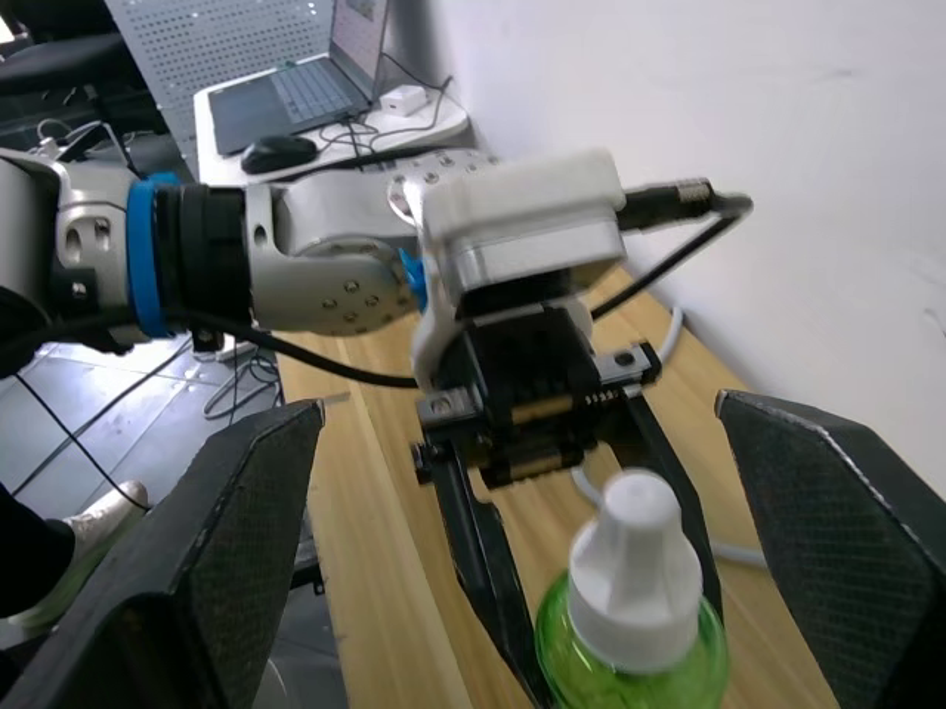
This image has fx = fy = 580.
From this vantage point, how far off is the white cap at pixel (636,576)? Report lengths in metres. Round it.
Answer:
~0.11 metres.
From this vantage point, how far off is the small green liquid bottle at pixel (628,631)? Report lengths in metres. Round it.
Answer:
~0.11 metres.
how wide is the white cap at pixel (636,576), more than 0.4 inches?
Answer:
Yep.
